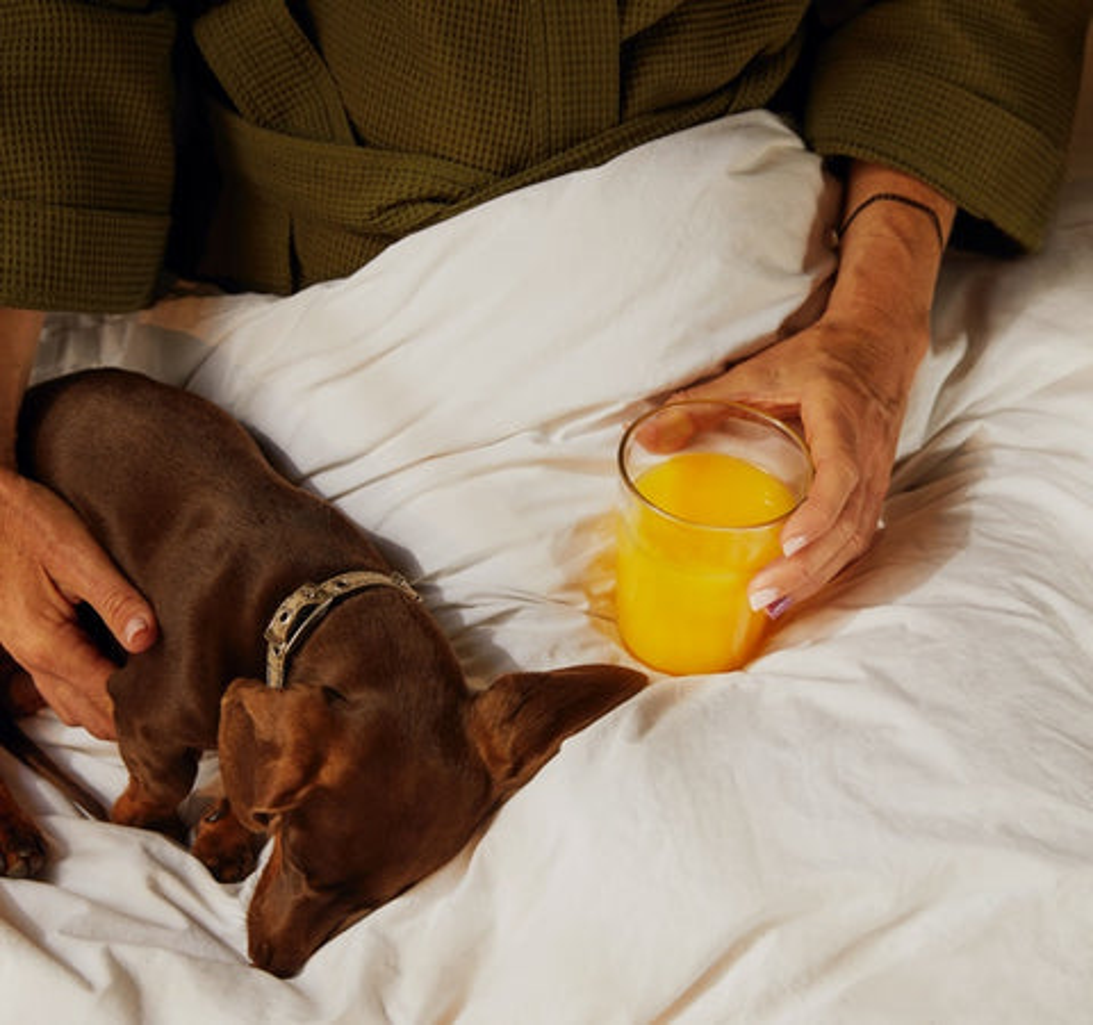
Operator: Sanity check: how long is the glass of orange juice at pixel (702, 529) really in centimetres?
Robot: 11.0 cm
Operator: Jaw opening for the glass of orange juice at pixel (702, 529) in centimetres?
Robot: 6.5 cm
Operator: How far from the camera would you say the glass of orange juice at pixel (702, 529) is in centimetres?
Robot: 71.8 cm
